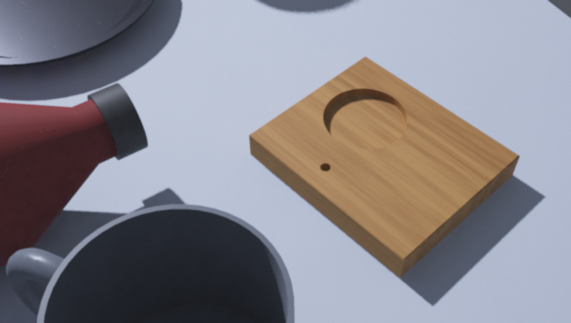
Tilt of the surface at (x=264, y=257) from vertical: 0 degrees
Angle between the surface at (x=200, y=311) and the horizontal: 0 degrees
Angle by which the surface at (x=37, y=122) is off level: 29 degrees
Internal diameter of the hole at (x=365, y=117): 39 millimetres
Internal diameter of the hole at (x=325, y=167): 5 millimetres
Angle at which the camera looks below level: 50 degrees
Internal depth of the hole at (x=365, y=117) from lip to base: 4 millimetres
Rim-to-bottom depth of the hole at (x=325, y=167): 4 millimetres
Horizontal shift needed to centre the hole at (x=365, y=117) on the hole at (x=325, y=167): 35 millimetres
